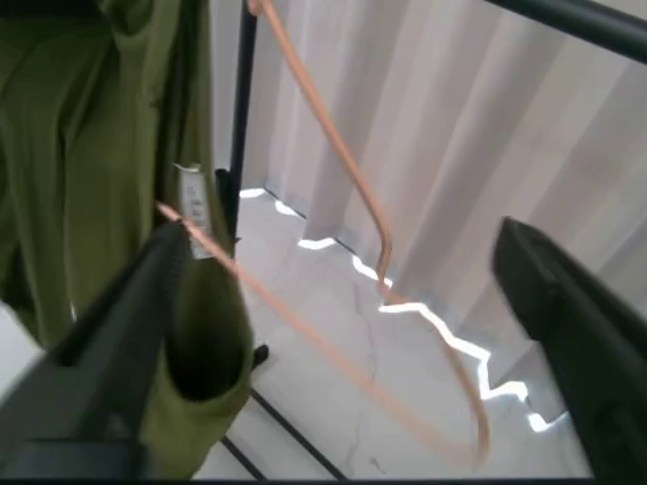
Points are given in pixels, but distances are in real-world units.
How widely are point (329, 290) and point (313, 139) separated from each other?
1.752 ft

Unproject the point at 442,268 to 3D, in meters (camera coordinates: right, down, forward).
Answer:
(0.391, 0.086, 1.448)

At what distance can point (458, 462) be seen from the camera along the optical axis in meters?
1.214

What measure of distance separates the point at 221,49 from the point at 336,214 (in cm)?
71.1

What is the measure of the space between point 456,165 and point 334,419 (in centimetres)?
79.0

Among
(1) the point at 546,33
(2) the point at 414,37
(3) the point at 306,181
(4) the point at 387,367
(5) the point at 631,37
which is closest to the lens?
(5) the point at 631,37

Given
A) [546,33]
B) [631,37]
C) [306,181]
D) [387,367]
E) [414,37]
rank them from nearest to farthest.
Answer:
[631,37]
[546,33]
[414,37]
[387,367]
[306,181]

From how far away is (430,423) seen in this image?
1282 mm

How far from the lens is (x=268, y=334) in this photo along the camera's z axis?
138.8 centimetres

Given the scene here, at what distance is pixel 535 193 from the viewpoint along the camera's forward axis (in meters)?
1.127

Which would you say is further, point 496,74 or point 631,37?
point 496,74

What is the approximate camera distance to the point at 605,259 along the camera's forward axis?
1041 mm

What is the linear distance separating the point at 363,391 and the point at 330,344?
182mm

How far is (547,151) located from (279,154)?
972 millimetres

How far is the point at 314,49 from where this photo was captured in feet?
4.353

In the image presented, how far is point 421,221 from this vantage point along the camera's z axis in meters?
1.371

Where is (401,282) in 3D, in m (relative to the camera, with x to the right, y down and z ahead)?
(0.263, 0.135, 1.496)

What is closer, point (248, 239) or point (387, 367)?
point (387, 367)

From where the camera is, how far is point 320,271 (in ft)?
5.333

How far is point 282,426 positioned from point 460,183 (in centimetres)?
83.5

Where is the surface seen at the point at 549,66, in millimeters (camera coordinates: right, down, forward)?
(506, -395, 986)

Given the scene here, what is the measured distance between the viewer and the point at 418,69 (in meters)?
1.181

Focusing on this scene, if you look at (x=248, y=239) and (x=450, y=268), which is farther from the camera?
(x=248, y=239)
